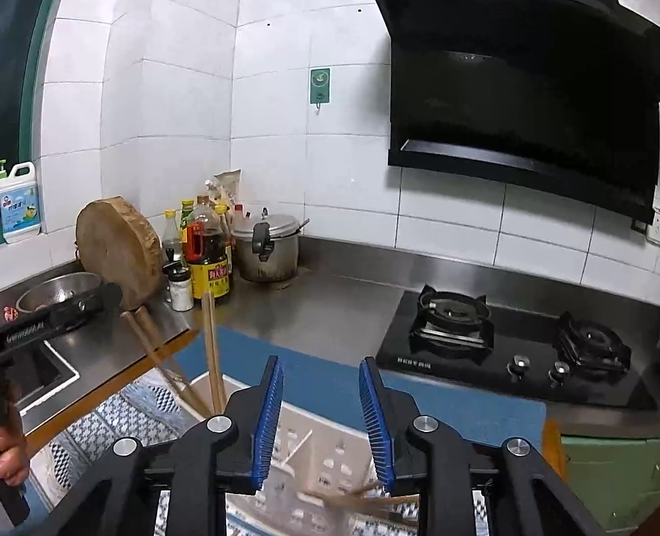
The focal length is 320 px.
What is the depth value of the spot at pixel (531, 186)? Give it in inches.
29.6 inches
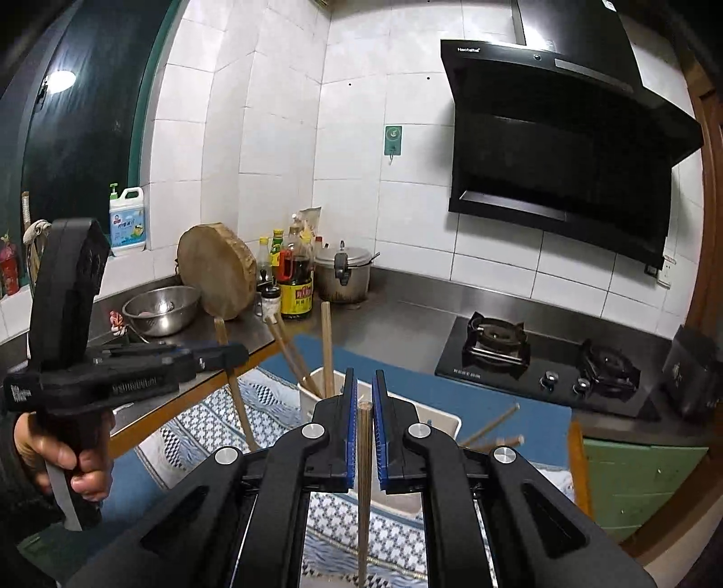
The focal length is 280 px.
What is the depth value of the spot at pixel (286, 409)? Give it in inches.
18.8 inches
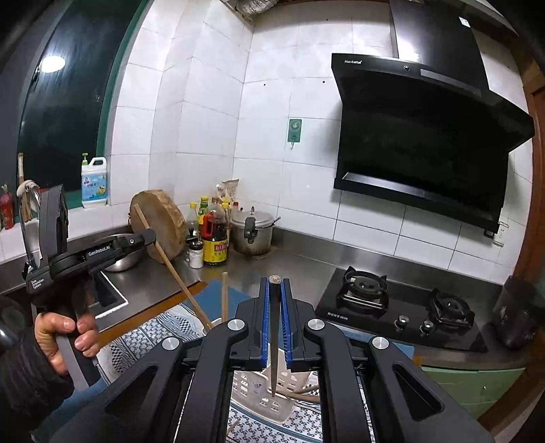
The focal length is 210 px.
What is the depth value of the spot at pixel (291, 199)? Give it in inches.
43.5 inches
